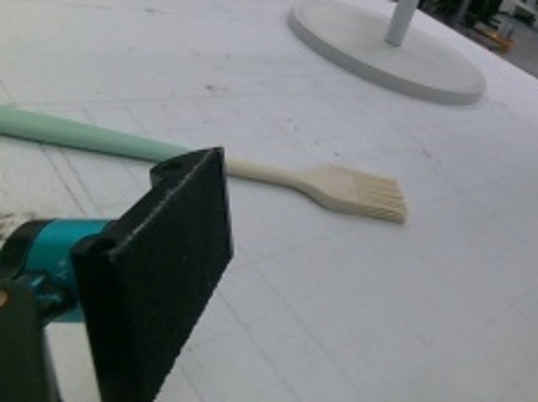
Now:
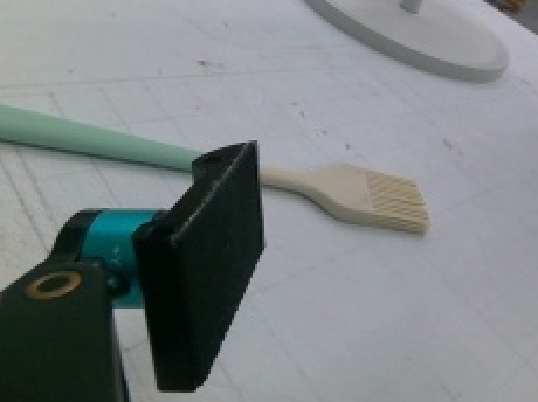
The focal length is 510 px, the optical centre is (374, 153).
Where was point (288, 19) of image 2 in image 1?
[283, 52]
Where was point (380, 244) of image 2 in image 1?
[364, 229]
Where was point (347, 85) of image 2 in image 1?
[336, 105]
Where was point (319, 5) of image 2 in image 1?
[310, 40]
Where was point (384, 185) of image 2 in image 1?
[368, 182]
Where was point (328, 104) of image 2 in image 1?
[319, 120]
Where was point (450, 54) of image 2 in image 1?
[430, 80]
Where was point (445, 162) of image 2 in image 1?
[424, 168]
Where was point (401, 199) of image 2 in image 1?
[382, 193]
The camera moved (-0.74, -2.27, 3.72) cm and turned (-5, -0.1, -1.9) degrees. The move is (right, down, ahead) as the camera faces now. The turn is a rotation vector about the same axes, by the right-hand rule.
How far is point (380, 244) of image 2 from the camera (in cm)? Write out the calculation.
Match in image 1: (364, 229)
Lens distortion: small
Without the rotation = (364, 229) rotated by (5, 0.1, 1.9) degrees = (363, 184)
Parallax in y = 184 - 244 = -60 px
Pixels from centre = 184 - 153 = 31 px
Depth = (focal length × move down - pixels from centre × move ahead) / parallax = (510 × (-2.27) - 31 × 3.72) / (-60) = (-1157.7 - 115.32) / (-60) = -1273.02 / (-60) = 21.2 cm
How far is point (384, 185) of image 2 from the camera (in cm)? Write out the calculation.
Match in image 1: (368, 182)
Lens distortion: small
Without the rotation = (368, 182) rotated by (5, 0.1, 1.9) degrees = (369, 137)
Parallax in y = 137 - 185 = -48 px
Pixels from centre = 137 - 153 = -16 px
Depth = (focal length × move down - pixels from centre × move ahead) / parallax = (510 × (-2.27) - (-16) × 3.72) / (-48) = (-1157.7 - (-59.52)) / (-48) = -1098.18 / (-48) = 22.9 cm
